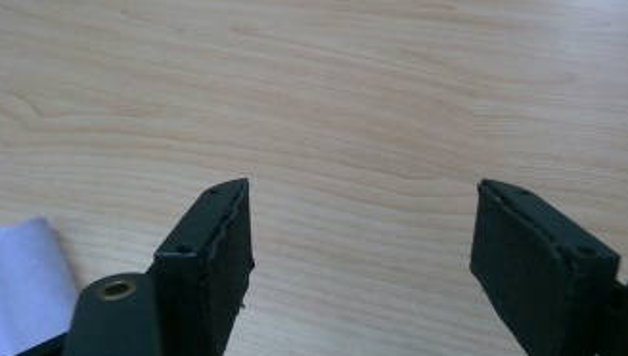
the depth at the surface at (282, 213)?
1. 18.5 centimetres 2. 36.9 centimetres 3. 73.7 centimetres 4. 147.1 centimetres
1
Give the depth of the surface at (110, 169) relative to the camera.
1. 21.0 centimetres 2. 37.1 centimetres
1
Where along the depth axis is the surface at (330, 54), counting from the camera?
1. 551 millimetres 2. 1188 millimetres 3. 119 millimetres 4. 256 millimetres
4
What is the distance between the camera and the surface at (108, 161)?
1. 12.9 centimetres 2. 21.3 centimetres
2
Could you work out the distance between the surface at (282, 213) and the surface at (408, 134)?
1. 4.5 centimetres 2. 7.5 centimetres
2
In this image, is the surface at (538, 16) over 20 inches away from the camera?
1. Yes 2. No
2
